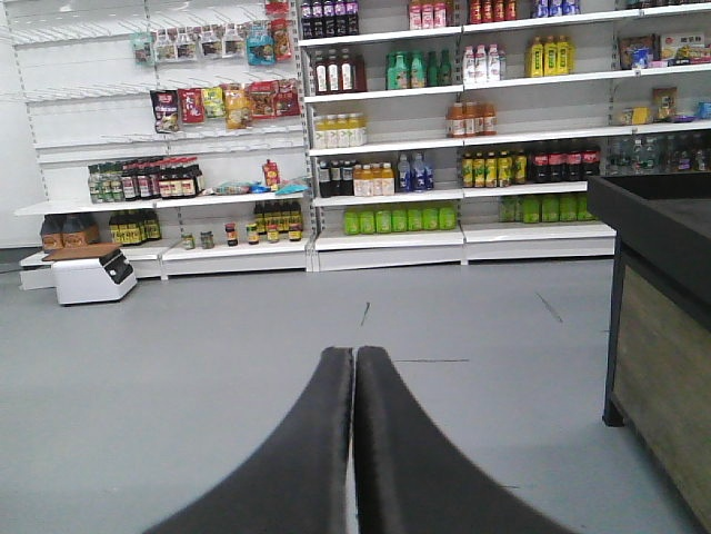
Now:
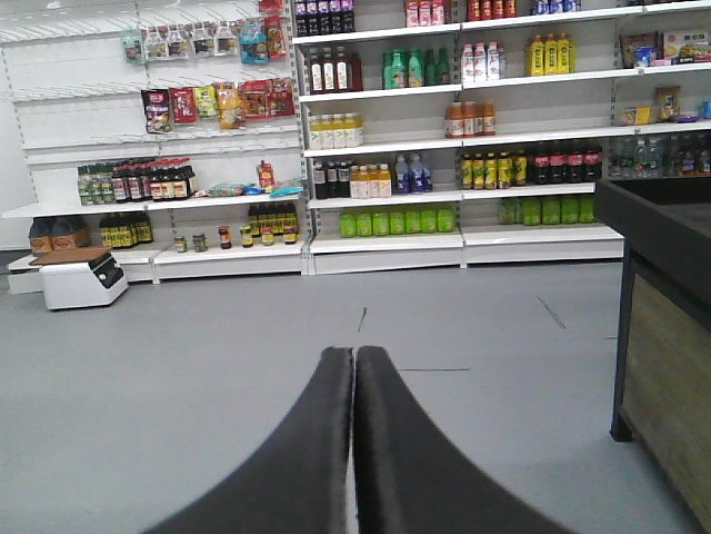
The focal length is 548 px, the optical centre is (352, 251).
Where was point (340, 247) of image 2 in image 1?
[344, 244]
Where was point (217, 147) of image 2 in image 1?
[224, 146]
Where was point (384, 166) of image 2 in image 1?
[387, 165]
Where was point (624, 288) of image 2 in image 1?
[615, 279]
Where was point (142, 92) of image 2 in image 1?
[151, 93]
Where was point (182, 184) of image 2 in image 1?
[190, 182]
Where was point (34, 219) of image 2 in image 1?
[46, 217]
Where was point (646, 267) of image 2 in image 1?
[635, 259]
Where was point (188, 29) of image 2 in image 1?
[196, 32]
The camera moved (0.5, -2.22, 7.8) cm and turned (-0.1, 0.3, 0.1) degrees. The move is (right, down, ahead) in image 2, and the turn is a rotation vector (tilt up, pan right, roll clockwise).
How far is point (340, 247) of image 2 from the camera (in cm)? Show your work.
In image 1: (344, 244)
Lens distortion: small
Without the rotation = (344, 244) rotated by (0.1, -0.3, -0.1) degrees = (341, 243)
Shift in y = 243 − 247 = -4 px, too small to triangulate
Depth by eye ≈ 321.2 cm
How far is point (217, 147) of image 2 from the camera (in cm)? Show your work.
In image 1: (224, 146)
Lens distortion: small
Without the rotation = (224, 146) rotated by (0.1, -0.3, -0.1) degrees = (221, 145)
Shift in x = 221 − 217 = 4 px, too small to triangulate
Depth by eye ≈ 345.4 cm
